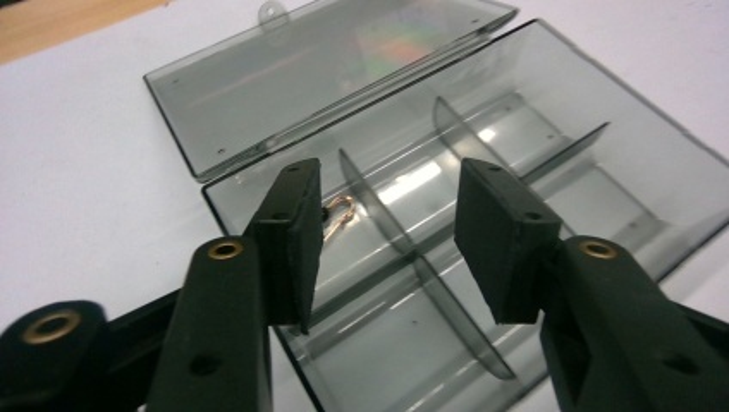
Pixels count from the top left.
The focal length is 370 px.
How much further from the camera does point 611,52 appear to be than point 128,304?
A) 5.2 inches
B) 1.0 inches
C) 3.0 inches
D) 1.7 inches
C)

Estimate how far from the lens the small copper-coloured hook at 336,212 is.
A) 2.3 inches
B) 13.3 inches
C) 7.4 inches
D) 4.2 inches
C)

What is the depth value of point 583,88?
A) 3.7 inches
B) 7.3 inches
B)

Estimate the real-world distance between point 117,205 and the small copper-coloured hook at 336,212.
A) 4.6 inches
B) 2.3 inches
A)

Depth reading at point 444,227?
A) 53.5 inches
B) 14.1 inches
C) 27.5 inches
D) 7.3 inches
D)

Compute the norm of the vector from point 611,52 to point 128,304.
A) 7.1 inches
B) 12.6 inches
B)

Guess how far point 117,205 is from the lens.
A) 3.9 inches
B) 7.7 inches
B)

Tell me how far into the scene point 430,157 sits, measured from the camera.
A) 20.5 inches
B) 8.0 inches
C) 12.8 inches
B)

